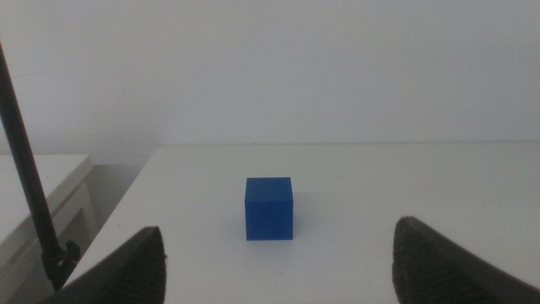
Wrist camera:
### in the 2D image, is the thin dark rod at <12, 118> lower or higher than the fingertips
In the 2D image, the thin dark rod at <12, 118> appears higher than the fingertips.

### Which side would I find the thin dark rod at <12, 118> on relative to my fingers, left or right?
I'm going with left.

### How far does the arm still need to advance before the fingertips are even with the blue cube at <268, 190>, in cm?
27.5 cm more.

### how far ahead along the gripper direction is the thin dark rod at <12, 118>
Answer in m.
0.285 m along the approach axis.

